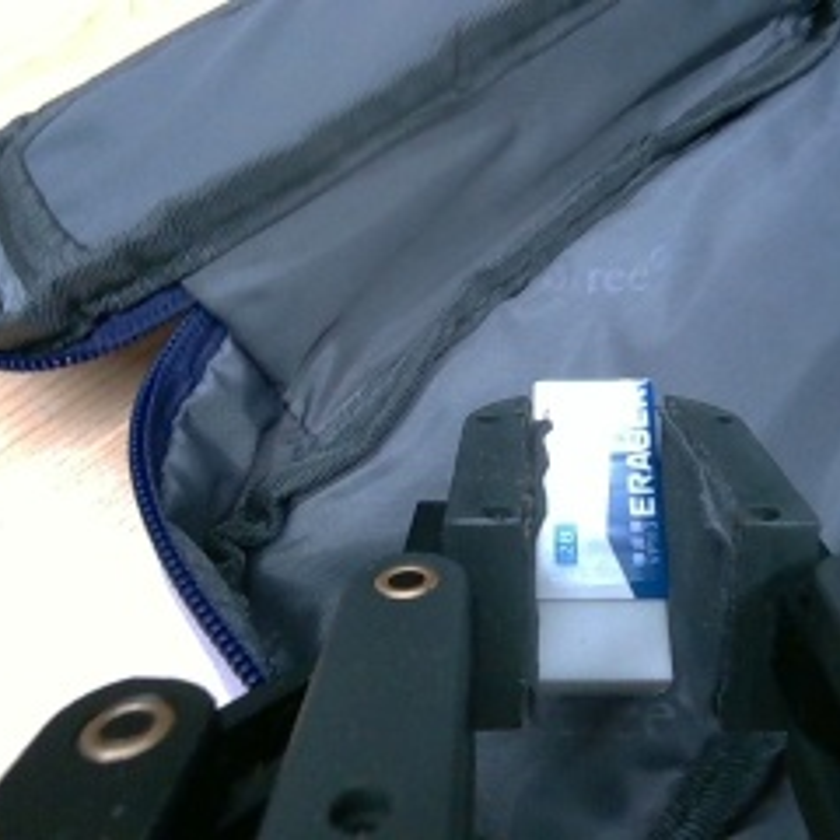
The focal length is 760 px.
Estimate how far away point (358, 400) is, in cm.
14.8
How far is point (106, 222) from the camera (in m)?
0.130
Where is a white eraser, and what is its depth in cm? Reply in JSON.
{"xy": [600, 533], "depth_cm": 9.5}
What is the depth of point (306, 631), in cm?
12.6
